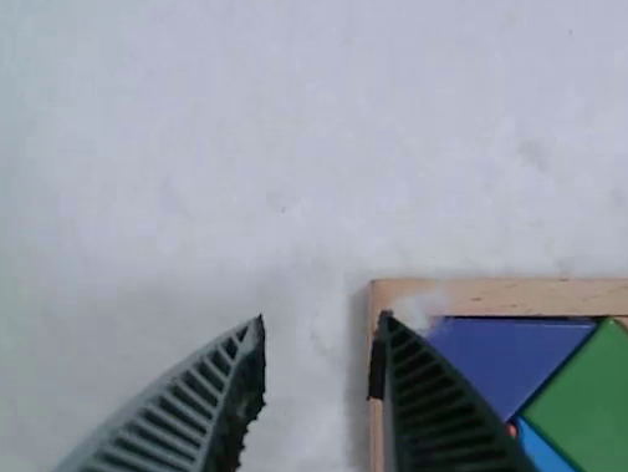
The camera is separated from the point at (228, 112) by 156 mm.
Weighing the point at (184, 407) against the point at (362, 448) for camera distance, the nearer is the point at (184, 407).
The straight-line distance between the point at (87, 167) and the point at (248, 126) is 45 mm.
